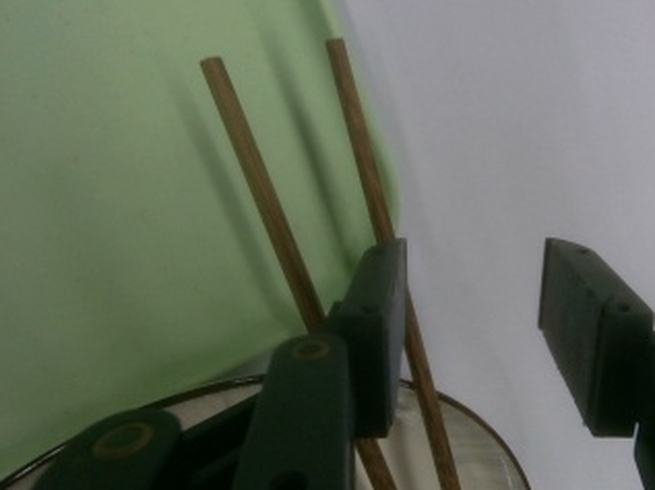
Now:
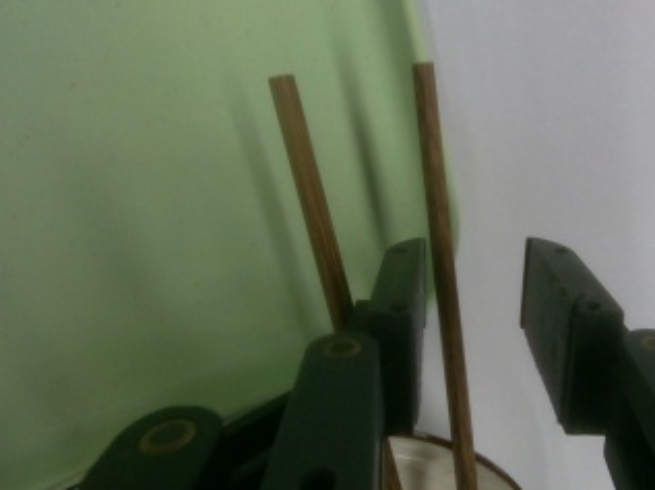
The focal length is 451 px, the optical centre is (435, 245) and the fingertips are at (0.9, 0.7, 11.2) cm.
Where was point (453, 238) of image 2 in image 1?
[392, 221]
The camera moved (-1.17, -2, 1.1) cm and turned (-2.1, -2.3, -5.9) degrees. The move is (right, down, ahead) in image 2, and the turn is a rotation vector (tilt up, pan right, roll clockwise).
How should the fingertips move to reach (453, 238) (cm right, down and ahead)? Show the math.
Match in image 1: (392, 221)
Lens distortion: small
Without the rotation = (392, 221) rotated by (2.1, 2.3, 5.9) degrees = (414, 201)
Shift in x = 414 - 453 = -39 px
Pixels from centre = 414 - 435 = -21 px
Depth = (focal length * move right - pixels from centre * move ahead) / shift = (451 * (-1.17) - (-21) * 1.1) / (-39) = (-527.67 - (-23.1)) / (-39) = -504.57 / (-39) = 12.9 cm
Right of the camera = (x - centre x) * depth / focal length = (453 - 435) * 12.9 / 451 = 0.5 cm
Down from the camera = (y - centre y) * depth / focal length = (238 - 245) * 12.9 / 451 = -0.2 cm
Offset = (right, down, depth) - fingertips = (0.5, -0.2, 12.9) - (0.9, 0.7, 11.2) = (-0.4, -0.9, 1.7) cm
Is that point where the fingertips would close? no
